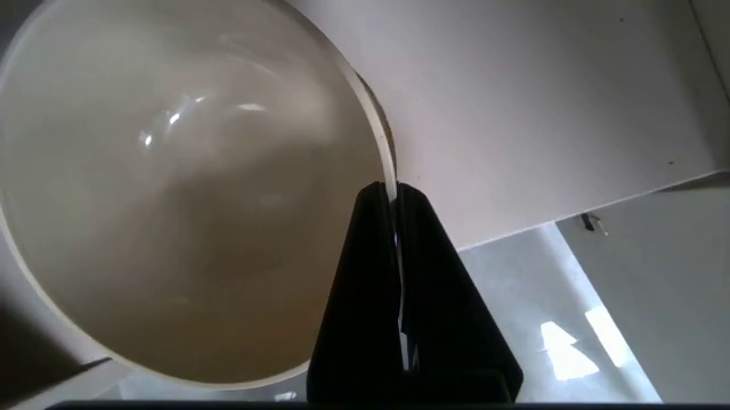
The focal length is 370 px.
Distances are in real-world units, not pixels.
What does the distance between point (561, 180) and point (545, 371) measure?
49.3cm

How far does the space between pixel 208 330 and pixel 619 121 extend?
211 millimetres

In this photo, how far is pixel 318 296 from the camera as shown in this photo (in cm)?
15.8

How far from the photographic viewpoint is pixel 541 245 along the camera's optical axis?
1.818ft

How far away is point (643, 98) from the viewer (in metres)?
0.173

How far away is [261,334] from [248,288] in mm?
26

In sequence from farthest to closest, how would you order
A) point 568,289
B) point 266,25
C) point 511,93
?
1. point 568,289
2. point 511,93
3. point 266,25

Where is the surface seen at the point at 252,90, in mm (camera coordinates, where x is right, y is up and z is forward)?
(-48, 49, 163)

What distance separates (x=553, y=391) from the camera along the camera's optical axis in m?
0.554

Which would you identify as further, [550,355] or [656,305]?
[550,355]

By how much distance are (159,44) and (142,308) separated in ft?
0.356

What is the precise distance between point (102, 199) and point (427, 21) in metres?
0.180

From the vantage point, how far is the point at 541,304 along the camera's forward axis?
55.7 cm

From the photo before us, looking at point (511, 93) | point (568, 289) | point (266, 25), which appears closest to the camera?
point (266, 25)

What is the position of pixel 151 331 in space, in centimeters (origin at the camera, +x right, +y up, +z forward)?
(-8.8, -5.4, 15.3)

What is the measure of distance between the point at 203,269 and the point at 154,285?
21 millimetres

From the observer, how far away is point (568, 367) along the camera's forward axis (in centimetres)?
55.3

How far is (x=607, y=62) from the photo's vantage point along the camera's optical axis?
17.7 cm

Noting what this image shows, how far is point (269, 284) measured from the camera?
0.569ft

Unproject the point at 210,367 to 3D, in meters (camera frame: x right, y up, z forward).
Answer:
(-0.061, -0.066, 0.148)

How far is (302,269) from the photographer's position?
0.170 metres

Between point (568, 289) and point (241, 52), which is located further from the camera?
point (568, 289)

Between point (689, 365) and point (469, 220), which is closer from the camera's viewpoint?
point (469, 220)
